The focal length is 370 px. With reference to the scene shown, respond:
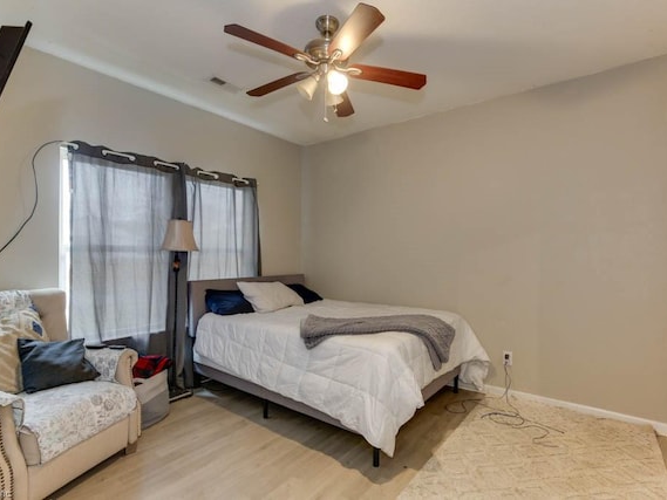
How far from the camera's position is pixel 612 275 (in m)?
2.80

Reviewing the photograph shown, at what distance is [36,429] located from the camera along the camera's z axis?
5.93ft

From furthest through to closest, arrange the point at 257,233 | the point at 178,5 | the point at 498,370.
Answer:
the point at 257,233
the point at 498,370
the point at 178,5

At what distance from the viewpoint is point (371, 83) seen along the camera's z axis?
123 inches

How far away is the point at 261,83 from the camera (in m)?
3.19

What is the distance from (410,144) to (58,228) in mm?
3256

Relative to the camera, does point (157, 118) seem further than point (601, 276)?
Yes

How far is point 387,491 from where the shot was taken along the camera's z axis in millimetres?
2018

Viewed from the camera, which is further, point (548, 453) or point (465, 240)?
point (465, 240)

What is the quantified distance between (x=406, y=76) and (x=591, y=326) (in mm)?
2428

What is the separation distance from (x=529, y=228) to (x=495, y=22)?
66.5 inches

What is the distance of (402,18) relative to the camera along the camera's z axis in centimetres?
224

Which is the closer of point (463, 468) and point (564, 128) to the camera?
point (463, 468)

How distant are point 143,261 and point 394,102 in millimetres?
2724

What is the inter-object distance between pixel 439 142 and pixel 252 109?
1.93m

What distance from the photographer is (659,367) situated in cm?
262

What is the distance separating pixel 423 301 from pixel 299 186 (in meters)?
2.28

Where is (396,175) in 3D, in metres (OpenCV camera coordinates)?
(0.70, -0.83, 4.02)

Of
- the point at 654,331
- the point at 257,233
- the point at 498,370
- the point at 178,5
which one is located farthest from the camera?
the point at 257,233

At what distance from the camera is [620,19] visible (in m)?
2.23

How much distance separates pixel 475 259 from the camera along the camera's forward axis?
3.46 meters

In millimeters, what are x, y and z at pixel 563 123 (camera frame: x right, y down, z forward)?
(1931, -1062, 3022)

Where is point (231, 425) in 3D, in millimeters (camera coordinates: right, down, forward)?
(-773, 1341, 2818)
